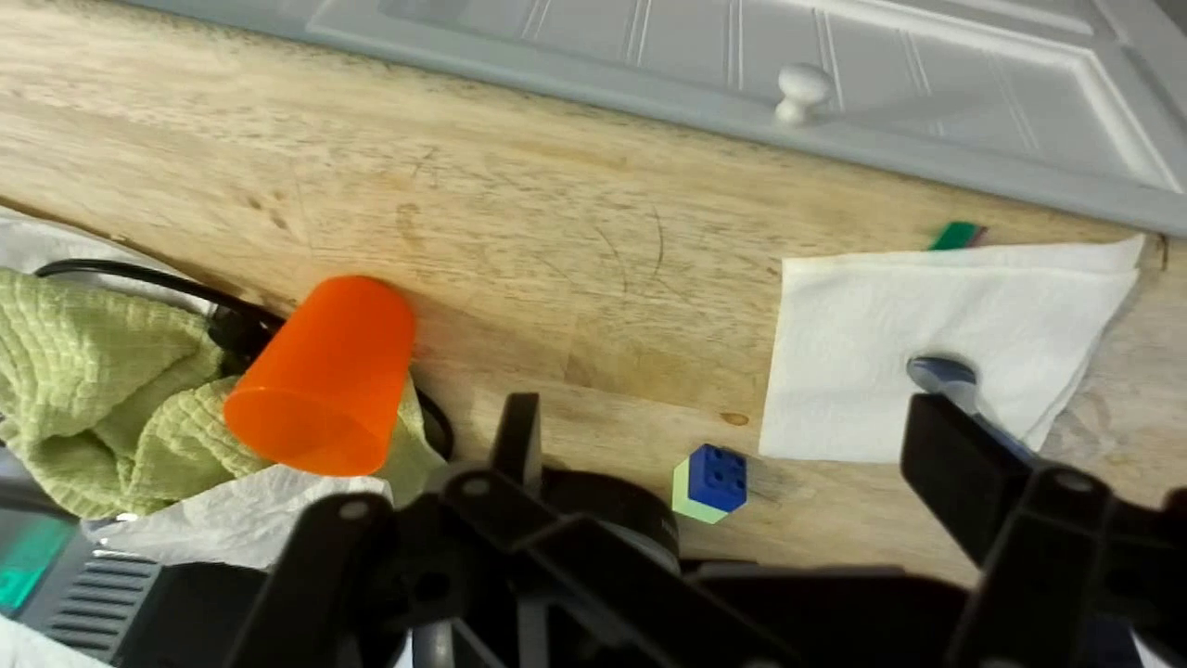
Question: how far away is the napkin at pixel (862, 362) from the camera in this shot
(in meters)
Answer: Roughly 0.354 meters from the viewpoint.

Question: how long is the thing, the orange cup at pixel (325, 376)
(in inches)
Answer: Probably 3.9 inches.

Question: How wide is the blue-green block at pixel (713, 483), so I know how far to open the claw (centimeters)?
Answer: I'd estimate 5.1 centimeters.

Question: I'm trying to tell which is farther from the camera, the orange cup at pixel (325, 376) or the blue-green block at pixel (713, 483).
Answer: Probably the blue-green block.

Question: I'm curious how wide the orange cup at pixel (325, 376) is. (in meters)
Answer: 0.069 meters wide.

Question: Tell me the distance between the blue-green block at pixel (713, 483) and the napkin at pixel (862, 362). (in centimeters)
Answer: Approximately 12.2 centimeters.

